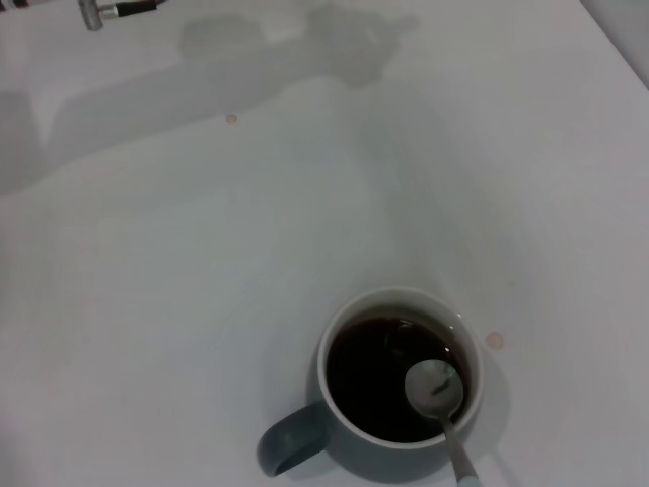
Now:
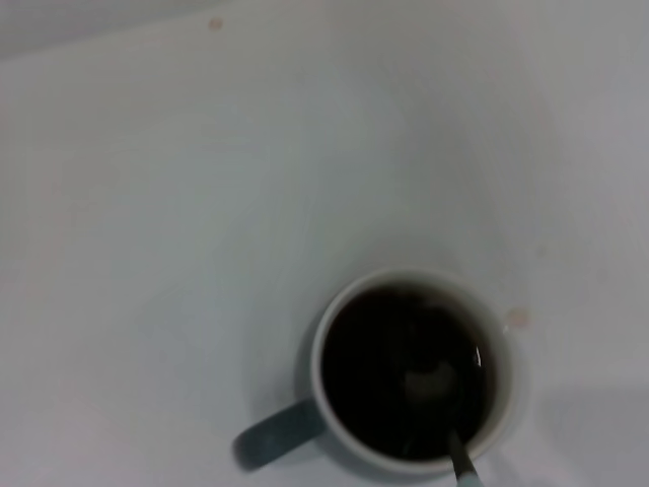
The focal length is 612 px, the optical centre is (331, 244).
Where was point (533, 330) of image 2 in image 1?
[509, 350]
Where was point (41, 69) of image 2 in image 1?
[91, 165]
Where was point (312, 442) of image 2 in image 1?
[325, 453]
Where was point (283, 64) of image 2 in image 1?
[286, 149]
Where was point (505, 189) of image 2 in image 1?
[475, 236]
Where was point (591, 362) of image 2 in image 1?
[561, 375]
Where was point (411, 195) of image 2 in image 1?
[397, 245]
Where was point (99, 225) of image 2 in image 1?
[141, 285]
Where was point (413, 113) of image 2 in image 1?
[394, 180]
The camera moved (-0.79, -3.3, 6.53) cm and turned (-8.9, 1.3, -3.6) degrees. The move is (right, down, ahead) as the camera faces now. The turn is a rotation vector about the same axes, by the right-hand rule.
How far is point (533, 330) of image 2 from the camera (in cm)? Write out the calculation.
Same point in image 1: (509, 350)
Lens distortion: small
Corrected for the turn = (509, 350) rotated by (8.9, -1.3, 3.6) degrees = (487, 264)
Disparity in y = 264 - 330 = -66 px
Pixels from centre = 264 - 244 = 20 px
Depth = (focal length · move down - pixels from centre · move ahead) / disparity = (612 · (-3.3) - 20 · 6.53) / (-66) = (-2019.6 - 130.6) / (-66) = -2150.2 / (-66) = 32.6 cm
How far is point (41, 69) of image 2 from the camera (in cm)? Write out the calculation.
Same point in image 1: (91, 165)
Lens distortion: small
Corrected for the turn = (91, 165) rotated by (8.9, -1.3, 3.6) degrees = (75, 48)
Disparity in x = 75 - 41 = 34 px
Pixels from centre = 75 - 331 = -256 px
Depth = (focal length · move right - pixels from centre · move ahead) / disparity = (612 · (-0.79) - (-256) · 6.53) / 34 = (-483.48 - (-1671.68)) / 34 = 1188.2 / 34 = 34.9 cm
